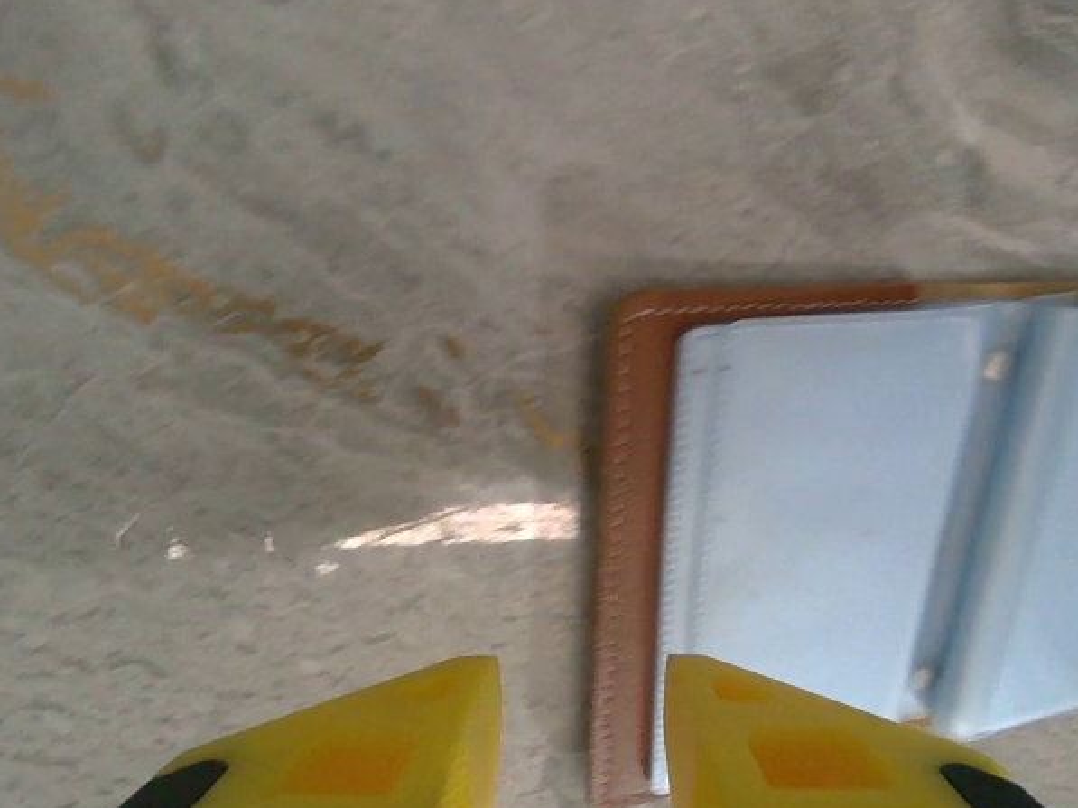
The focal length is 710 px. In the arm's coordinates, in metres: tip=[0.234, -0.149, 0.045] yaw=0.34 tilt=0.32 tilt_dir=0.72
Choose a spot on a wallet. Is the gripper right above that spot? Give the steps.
Wallet: pixel (957, 362)
Where the gripper would land: (524, 565)
Offset right in the picture ≈ 0.083 m
Offset up in the picture ≈ 0.031 m
Picture right, in the arm's axes = (cos(yaw), sin(yaw)) = (cos(0.34), sin(0.34)) = (0.943, 0.333)
Picture up, in the arm's axes = (-sin(yaw), cos(yaw)) = (-0.333, 0.943)
Move = offset right × picture right + offset up × picture up = 0.083 × (0.943, 0.333) + 0.031 × (-0.333, 0.943) = (0.068, 0.057) m
New position = tip + move = (0.234, -0.149) + (0.068, 0.057) = (0.302, -0.092) m
Length of the move = √(0.068² + 0.057²) = 0.089 m
Lined up (within 0.02 m)? 0.089 ≥ 0.02, so no
